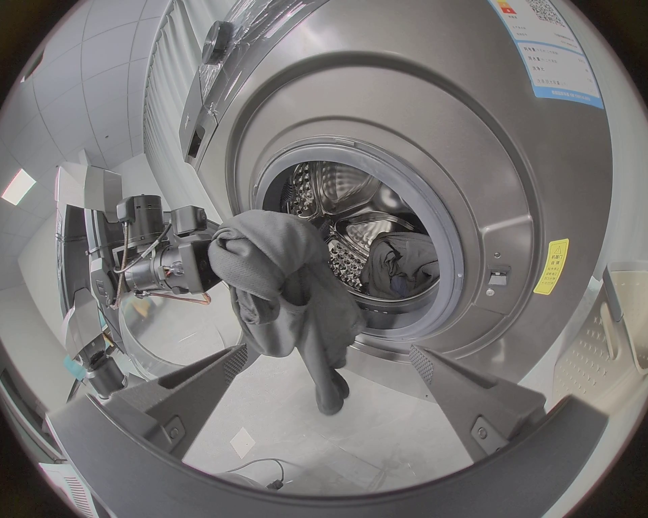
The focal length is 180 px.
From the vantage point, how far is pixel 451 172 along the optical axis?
0.10 meters

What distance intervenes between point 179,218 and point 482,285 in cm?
32.6

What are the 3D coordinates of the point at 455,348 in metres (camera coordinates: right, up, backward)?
(0.185, -0.127, -0.195)

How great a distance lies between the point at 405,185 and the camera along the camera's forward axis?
0.413ft

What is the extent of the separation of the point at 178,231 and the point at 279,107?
6.89 inches

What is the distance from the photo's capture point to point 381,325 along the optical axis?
0.29m

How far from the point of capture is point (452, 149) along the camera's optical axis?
9.1cm

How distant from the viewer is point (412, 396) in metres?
0.39

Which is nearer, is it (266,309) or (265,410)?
(266,309)

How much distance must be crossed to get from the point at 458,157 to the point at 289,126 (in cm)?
15.6

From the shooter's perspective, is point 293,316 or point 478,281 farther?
point 293,316

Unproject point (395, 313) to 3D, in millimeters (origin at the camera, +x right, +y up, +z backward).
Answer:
(131, -102, -305)

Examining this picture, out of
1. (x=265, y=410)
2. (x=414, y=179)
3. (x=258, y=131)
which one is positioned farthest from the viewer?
(x=265, y=410)

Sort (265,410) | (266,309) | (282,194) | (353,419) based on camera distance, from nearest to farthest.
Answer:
(266,309) < (282,194) < (353,419) < (265,410)

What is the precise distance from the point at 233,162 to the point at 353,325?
304 millimetres

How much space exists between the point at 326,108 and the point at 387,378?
1.795 feet

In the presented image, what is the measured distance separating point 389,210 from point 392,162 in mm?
329

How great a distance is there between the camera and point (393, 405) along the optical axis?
39.1 centimetres

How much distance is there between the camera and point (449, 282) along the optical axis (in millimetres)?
150

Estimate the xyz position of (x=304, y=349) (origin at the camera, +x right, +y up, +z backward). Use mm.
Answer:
(-25, -115, -207)

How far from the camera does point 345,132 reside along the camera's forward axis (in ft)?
0.42

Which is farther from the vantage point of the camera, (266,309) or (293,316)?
(293,316)

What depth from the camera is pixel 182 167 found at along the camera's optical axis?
1479 millimetres
